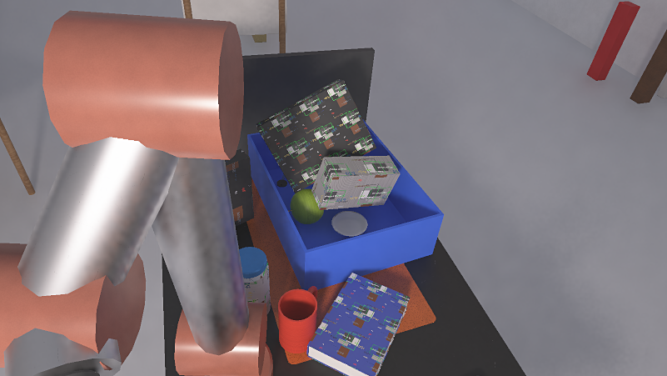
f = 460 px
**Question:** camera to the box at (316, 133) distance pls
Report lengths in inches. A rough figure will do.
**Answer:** 39 inches

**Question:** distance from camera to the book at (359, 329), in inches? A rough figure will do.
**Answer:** 32 inches

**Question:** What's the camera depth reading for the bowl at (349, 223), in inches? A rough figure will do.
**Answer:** 41 inches

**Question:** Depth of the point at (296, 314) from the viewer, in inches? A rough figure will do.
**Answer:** 33 inches

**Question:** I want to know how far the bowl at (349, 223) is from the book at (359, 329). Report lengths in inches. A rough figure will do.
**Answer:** 12 inches

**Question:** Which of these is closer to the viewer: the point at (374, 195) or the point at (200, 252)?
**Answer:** The point at (200, 252)

